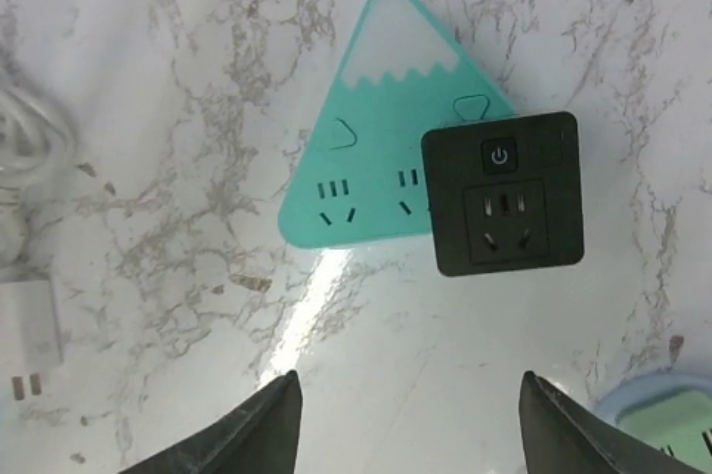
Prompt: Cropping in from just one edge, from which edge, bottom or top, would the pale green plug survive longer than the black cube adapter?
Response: top

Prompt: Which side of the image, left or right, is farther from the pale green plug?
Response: left

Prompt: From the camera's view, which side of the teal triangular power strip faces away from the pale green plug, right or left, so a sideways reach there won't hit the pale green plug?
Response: left

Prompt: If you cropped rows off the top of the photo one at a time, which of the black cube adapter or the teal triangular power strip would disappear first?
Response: the teal triangular power strip

